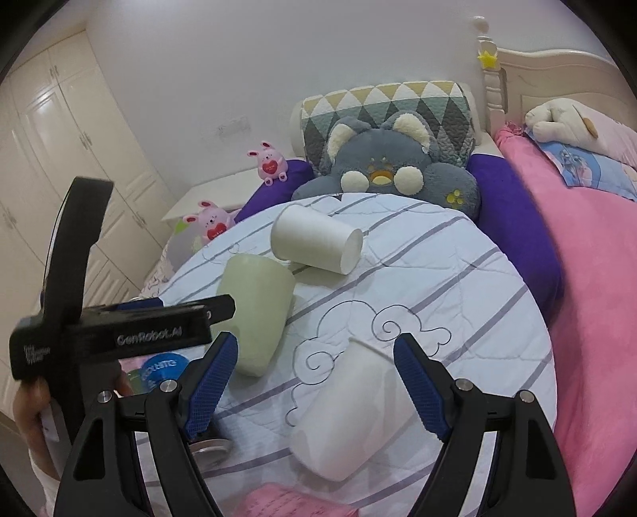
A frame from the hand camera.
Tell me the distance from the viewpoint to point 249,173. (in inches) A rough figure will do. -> 52 inches
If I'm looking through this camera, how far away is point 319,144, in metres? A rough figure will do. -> 0.87 metres
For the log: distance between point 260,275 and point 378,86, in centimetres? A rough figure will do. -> 94 centimetres
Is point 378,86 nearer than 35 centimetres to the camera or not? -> No
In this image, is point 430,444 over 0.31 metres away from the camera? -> No
